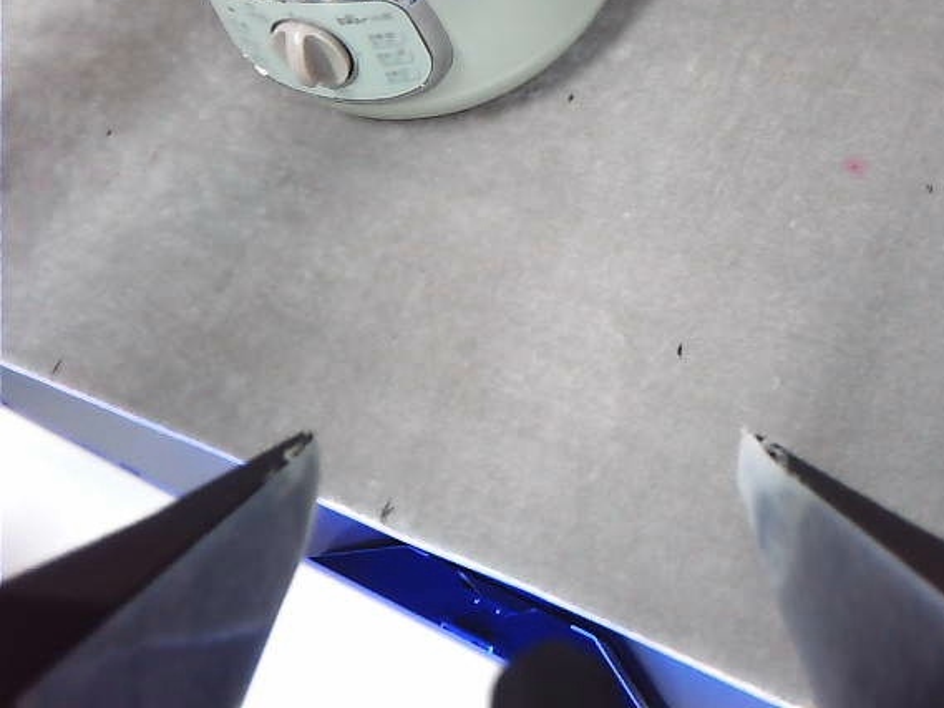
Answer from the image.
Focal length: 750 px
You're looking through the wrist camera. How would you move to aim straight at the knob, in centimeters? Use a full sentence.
To center the knob on the tool axis, the gripper moves 10.7 cm to the left and 5.6 cm up.
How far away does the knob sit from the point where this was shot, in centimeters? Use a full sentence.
As far as I can tell, the knob is 35.6 cm from the camera.
